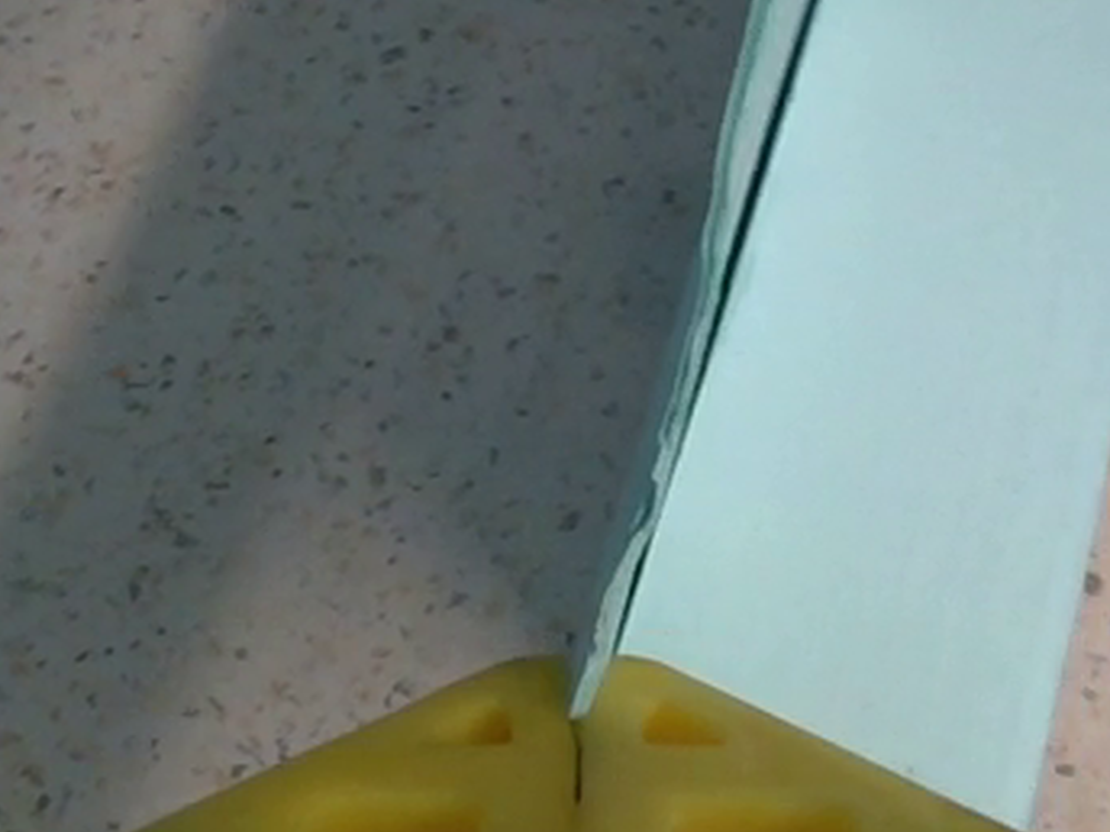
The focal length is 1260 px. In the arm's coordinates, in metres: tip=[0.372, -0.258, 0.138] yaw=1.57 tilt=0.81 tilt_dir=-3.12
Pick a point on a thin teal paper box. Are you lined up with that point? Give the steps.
Thin teal paper box: pixel (856, 540)
Spot straight below the gripper: (608, 725)
Offset right in the image ≈ 0.025 m
Offset up in the image ≈ 0.016 m
Image right, in the arm's axes = (cos(yaw), sin(yaw)) = (cos(1.57), sin(1.57)) = (0.001, 1.000)
Image up, in the arm's axes = (-sin(yaw), cos(yaw)) = (-1.000, 0.001)
Move = offset right × image right + offset up × image up = 0.025 × (0.001, 1.000) + 0.016 × (-1.000, 0.001) = (-0.016, 0.025) m
Goal = tip + move = (0.372, -0.258) + (-0.016, 0.025) = (0.356, -0.233) m
Distance to move = √((-0.016)² + 0.025²) = 0.030 m
Lined up (within 0.02 m)? 0.030 ≥ 0.02, so no
